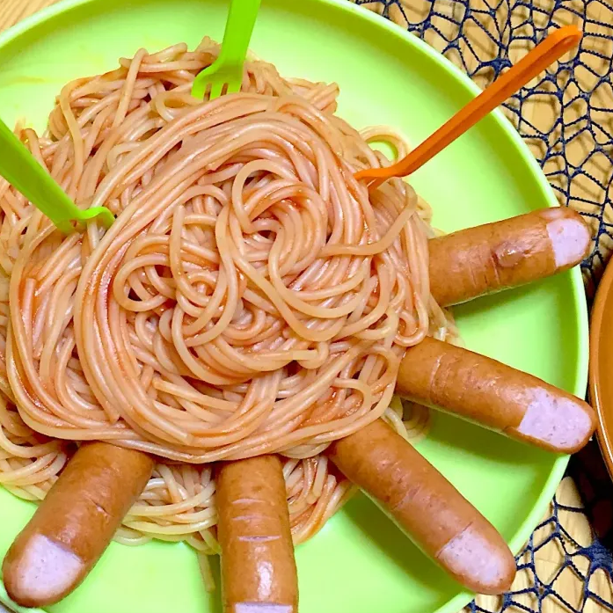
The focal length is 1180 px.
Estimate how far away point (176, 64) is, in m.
0.410
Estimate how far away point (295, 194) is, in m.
0.389
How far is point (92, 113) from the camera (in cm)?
40.9
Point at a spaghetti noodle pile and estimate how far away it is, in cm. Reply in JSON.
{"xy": [186, 290], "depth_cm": 37.7}
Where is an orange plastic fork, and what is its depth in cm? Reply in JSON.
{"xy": [480, 105], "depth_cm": 34.3}
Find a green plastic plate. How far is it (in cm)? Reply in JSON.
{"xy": [168, 577], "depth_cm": 39.7}
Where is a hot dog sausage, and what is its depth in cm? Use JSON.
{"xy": [257, 561], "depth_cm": 34.8}
